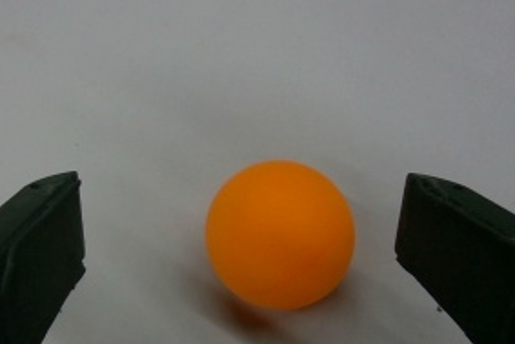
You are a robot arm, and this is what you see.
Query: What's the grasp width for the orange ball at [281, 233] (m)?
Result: 0.038 metres
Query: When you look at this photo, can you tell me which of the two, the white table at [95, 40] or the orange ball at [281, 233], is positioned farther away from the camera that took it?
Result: The white table
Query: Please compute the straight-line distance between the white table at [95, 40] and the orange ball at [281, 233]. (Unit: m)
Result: 0.125 metres
